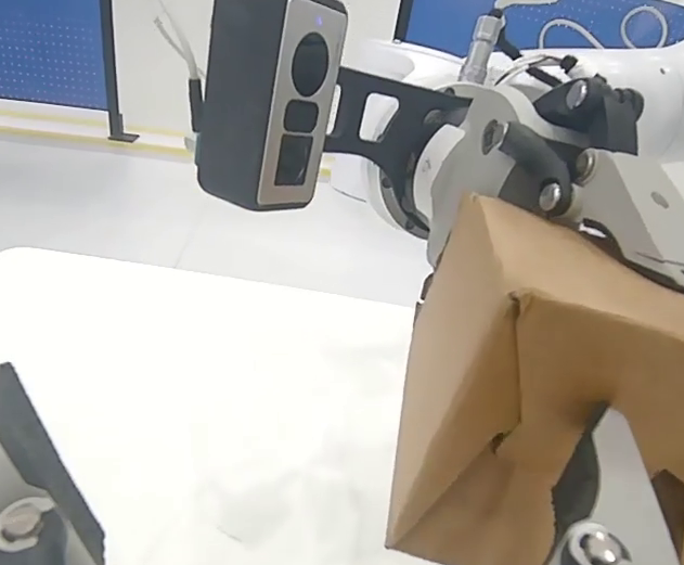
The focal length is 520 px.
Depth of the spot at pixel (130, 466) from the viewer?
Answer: 345 millimeters
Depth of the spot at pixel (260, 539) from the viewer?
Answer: 316 millimeters
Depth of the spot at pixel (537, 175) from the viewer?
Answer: 165 millimeters
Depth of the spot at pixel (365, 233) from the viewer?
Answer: 2441 millimeters
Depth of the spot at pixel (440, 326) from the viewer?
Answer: 145 millimeters
